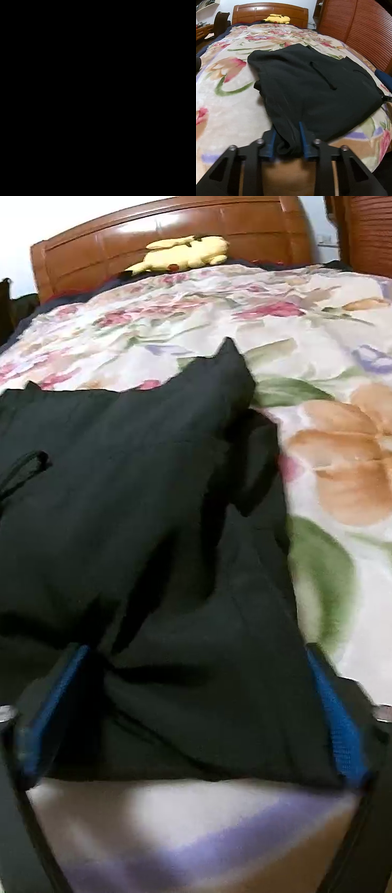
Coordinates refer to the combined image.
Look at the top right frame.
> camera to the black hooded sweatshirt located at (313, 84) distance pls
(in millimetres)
Around 164 millimetres
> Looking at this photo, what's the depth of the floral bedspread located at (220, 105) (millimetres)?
Around 132 millimetres
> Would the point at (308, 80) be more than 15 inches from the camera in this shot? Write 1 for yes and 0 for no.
0
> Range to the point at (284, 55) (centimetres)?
Around 21 centimetres
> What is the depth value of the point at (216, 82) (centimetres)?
Around 17 centimetres
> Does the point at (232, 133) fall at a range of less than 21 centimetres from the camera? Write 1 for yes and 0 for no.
1
